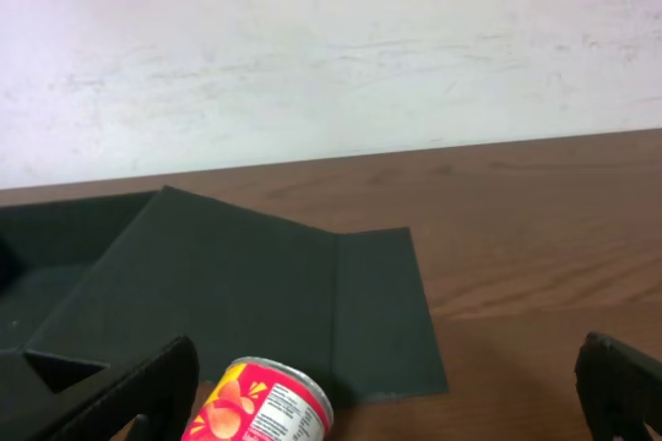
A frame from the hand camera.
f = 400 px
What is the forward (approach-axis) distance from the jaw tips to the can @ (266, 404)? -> About 65 millimetres, forward only.
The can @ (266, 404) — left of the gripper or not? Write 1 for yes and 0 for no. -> 1
